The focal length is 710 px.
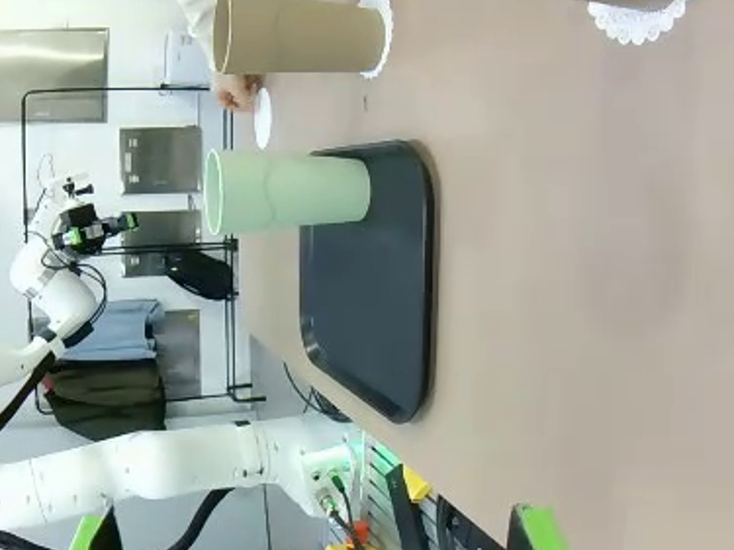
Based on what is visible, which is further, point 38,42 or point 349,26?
point 38,42

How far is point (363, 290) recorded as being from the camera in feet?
2.47

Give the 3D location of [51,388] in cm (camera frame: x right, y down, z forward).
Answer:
(-196.4, 69.4, 405.7)

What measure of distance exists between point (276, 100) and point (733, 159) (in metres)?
0.79

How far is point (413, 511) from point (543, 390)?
551mm

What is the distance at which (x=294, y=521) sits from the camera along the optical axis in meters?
4.65

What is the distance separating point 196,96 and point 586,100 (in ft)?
13.87

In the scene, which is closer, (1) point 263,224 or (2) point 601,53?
(2) point 601,53

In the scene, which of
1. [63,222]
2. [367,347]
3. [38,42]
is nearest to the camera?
[367,347]

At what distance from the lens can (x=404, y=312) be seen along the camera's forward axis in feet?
2.17

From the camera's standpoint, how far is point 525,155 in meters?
0.48

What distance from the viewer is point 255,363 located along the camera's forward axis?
15.382 ft

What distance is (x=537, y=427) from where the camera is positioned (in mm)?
476

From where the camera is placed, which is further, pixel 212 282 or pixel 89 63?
pixel 212 282

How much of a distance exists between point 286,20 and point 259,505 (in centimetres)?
509.5

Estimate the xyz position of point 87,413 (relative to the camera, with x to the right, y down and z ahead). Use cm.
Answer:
(-170.4, 83.9, 400.8)

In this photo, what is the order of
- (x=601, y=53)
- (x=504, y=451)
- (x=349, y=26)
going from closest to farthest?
1. (x=601, y=53)
2. (x=504, y=451)
3. (x=349, y=26)

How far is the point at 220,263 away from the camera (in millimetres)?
4521

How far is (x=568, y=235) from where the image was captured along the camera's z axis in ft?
1.45

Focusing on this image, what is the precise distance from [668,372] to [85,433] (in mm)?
4251

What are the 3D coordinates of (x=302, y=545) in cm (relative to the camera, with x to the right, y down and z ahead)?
(-41.5, 180.9, 447.4)

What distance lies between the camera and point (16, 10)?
3.82 meters

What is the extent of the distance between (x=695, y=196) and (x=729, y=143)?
3.5 centimetres
